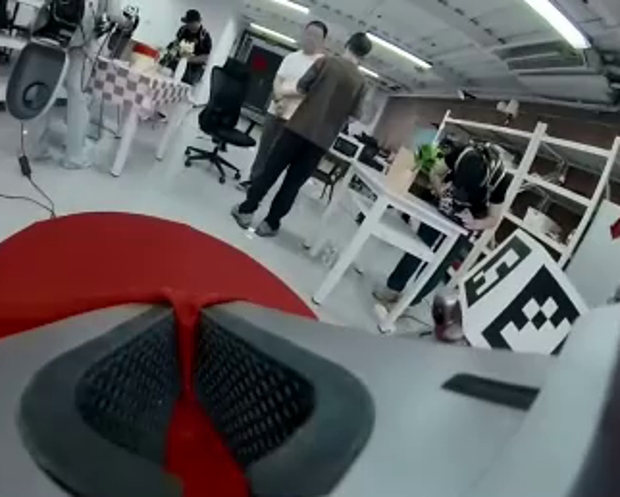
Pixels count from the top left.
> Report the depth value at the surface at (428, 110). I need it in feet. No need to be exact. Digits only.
17
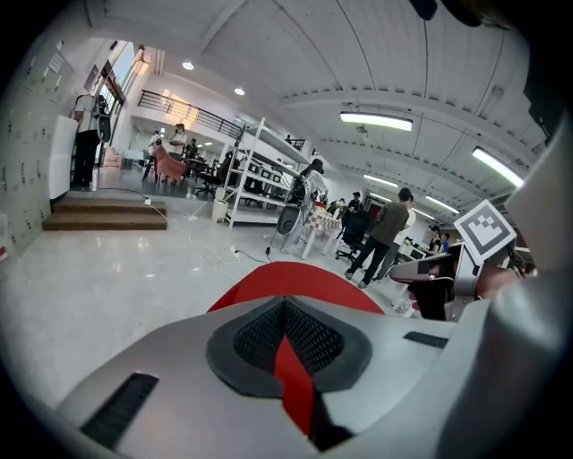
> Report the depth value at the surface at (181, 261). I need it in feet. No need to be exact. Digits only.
4
